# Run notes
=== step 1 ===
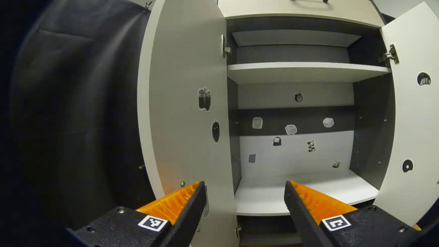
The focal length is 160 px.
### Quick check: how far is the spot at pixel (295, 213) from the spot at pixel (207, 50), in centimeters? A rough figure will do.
28 cm

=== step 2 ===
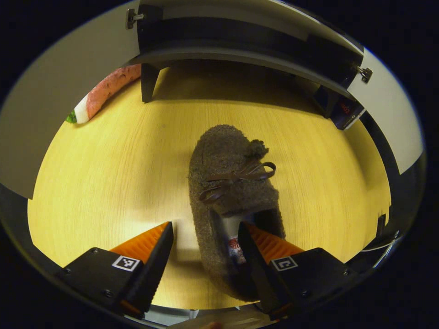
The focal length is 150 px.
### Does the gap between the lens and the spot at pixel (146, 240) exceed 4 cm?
yep

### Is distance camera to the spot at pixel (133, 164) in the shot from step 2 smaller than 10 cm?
nope

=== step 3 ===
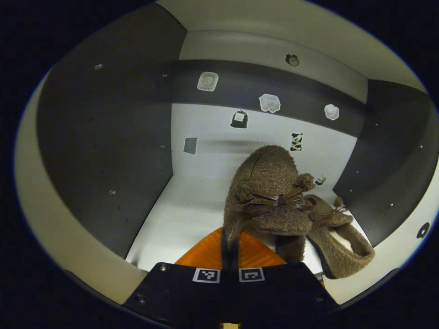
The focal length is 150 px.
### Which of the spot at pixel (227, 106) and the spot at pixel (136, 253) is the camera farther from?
the spot at pixel (227, 106)

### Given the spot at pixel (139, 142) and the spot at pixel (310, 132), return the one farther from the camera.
the spot at pixel (310, 132)

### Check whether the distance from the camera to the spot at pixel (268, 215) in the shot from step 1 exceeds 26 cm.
yep

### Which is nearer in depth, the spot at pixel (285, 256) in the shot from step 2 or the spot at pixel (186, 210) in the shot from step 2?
the spot at pixel (285, 256) in the shot from step 2

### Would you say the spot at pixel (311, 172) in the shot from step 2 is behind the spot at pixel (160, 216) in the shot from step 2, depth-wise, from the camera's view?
yep

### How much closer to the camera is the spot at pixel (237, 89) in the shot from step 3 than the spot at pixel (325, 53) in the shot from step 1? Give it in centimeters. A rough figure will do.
25 cm

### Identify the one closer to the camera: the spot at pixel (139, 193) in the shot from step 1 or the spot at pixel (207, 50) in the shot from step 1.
the spot at pixel (207, 50) in the shot from step 1

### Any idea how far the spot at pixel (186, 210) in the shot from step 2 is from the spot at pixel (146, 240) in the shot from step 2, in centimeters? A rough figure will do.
6 cm

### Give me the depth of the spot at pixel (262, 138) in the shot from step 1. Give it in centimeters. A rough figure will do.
65 cm

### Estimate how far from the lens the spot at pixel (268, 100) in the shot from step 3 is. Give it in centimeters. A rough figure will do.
27 cm

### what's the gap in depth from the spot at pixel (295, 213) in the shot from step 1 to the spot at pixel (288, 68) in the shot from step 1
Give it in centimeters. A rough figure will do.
26 cm

